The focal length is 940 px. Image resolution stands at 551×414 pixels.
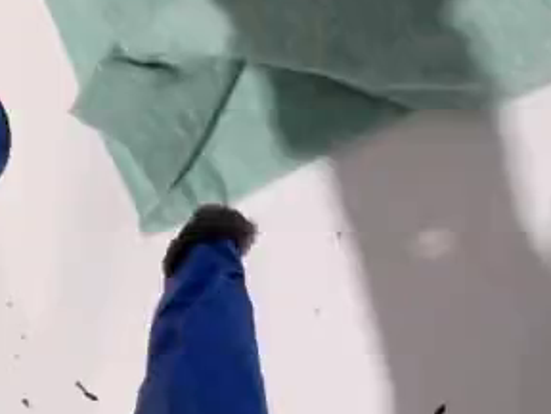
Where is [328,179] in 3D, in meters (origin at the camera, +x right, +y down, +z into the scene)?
(0.017, -0.009, 0.310)

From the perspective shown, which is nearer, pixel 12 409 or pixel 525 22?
pixel 525 22

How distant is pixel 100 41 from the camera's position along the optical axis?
326 mm

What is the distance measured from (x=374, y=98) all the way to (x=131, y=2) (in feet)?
0.287

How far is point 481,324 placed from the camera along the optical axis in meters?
0.302

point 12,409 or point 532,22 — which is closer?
point 532,22

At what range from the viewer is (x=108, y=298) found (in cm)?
34.7

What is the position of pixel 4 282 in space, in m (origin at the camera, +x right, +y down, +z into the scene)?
(-0.107, 0.029, 0.361)

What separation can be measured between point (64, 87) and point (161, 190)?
5.2 cm

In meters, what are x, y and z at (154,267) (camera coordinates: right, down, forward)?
(-0.044, 0.022, 0.337)

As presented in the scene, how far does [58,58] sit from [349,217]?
11.8 centimetres

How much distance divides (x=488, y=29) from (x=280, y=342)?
0.122m

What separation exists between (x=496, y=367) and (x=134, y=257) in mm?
130

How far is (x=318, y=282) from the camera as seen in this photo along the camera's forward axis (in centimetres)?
31.7

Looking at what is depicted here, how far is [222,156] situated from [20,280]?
0.102 meters

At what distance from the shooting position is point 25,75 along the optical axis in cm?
34.0

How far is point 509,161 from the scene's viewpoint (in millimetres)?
289

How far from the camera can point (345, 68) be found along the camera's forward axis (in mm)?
294

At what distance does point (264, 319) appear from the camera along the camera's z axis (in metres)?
0.327

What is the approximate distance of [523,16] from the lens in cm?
26.8
